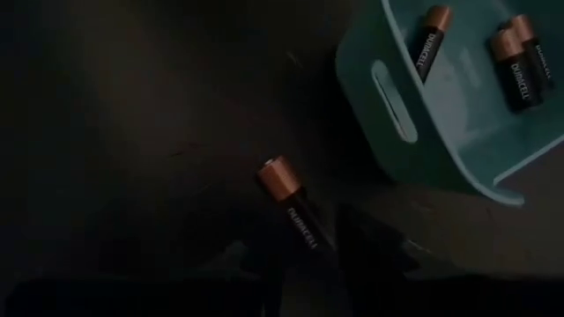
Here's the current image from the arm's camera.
If the hand sits mid-frame, which side of it, right or left, has less room to spare because of the dark battery @ (520,22)? right
Suppose the dark battery @ (520,22) gets flicked horizontally so it leaves the picture as soon as possible. Does it go right or left? right
Would rotating the camera to the right push the copper-tipped battery @ (514,71) further from the centre of view? no
To nudge the copper-tipped battery @ (514,71) with the gripper, which way should the gripper head, right or left, from the camera's view? right
